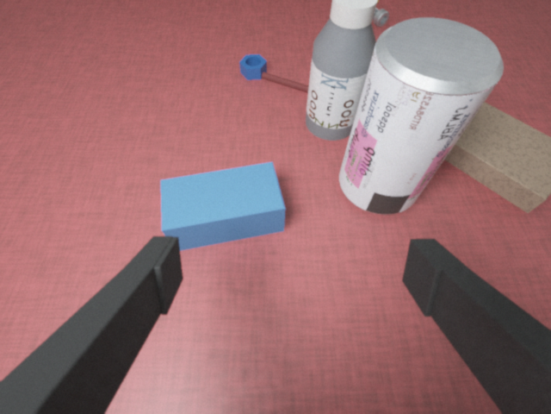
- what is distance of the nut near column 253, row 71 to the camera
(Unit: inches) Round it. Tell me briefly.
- Roughly 13 in.
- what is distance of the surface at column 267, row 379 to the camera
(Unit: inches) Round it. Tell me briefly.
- Roughly 8 in.
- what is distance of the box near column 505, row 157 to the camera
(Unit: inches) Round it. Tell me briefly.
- Roughly 10 in.
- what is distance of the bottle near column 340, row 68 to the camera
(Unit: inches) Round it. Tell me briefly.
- Roughly 9 in.
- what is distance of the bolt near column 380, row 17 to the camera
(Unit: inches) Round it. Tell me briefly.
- Roughly 15 in.
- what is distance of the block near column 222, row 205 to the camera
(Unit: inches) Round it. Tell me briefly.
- Roughly 8 in.
